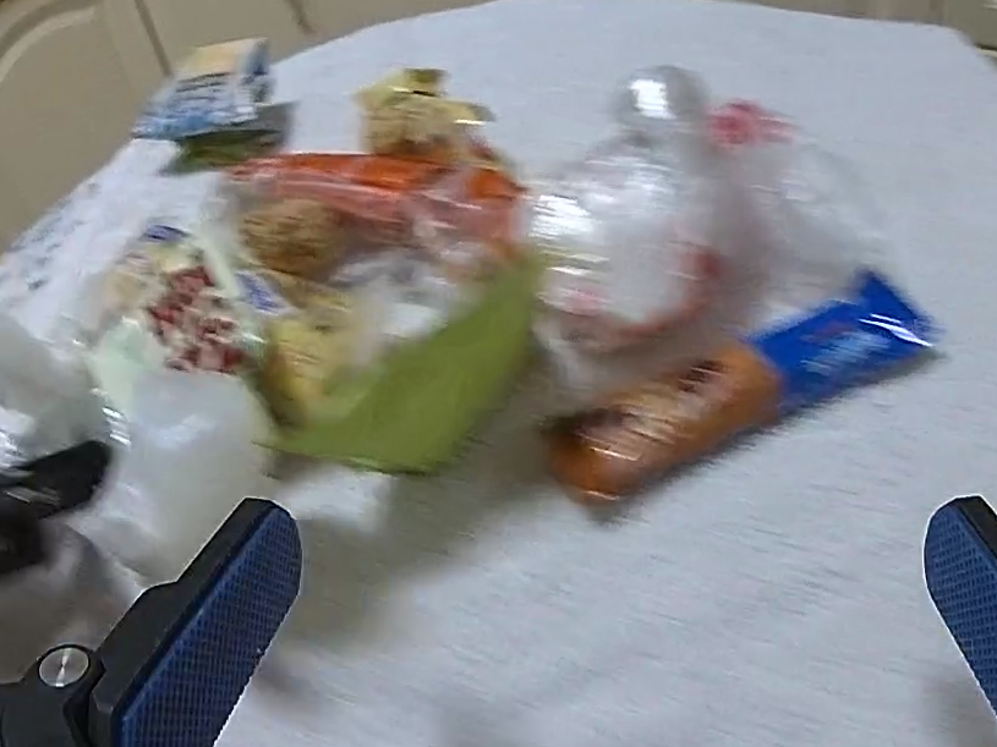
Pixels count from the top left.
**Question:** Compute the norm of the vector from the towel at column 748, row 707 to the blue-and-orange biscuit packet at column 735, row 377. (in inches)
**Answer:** 3.3 inches

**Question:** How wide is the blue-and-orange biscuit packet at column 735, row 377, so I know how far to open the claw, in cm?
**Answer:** 2.2 centimetres

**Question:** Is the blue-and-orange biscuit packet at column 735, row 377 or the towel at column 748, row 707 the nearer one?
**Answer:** the towel

